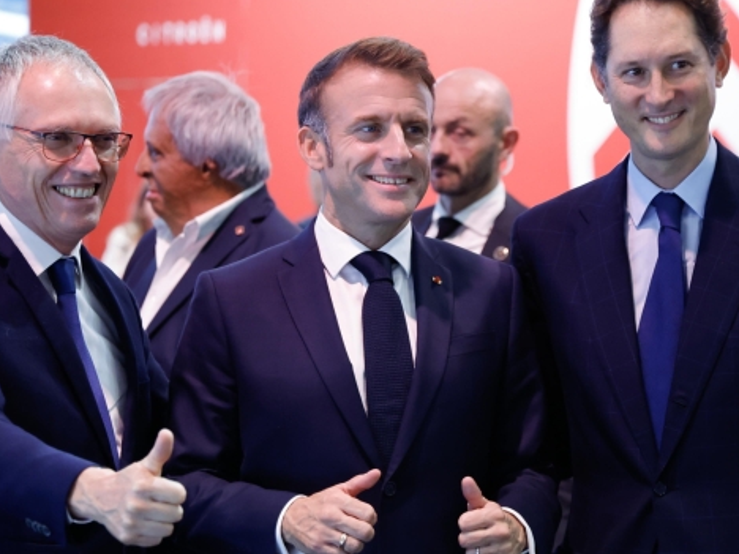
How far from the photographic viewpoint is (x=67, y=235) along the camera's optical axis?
250 cm

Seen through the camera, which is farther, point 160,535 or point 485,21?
point 485,21

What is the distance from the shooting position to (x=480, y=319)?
2.52 meters

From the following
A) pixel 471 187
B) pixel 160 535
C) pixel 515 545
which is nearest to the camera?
pixel 160 535

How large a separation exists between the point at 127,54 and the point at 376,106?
347 cm

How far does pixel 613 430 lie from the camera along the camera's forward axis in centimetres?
243

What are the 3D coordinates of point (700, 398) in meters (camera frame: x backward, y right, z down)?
(-2.36, 0.67, 0.25)

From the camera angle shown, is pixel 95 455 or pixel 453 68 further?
pixel 453 68

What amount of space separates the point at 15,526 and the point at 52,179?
2.36 feet

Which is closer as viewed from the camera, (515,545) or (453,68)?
(515,545)

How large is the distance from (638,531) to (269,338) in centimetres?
87

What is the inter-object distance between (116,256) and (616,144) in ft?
8.22

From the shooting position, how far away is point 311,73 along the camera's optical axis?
2655 millimetres

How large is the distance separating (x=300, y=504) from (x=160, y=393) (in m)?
0.65

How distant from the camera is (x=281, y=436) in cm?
238

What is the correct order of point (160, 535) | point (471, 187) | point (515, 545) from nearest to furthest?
point (160, 535), point (515, 545), point (471, 187)

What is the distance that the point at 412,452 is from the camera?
93.1 inches

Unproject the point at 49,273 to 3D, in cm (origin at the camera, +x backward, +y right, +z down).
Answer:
(-249, -69, -1)

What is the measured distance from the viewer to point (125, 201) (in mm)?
5885

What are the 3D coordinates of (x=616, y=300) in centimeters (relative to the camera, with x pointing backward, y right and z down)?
(-248, 53, 5)

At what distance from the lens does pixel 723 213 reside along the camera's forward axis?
249cm

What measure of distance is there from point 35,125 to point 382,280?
2.62ft

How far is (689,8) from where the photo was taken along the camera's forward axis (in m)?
2.52
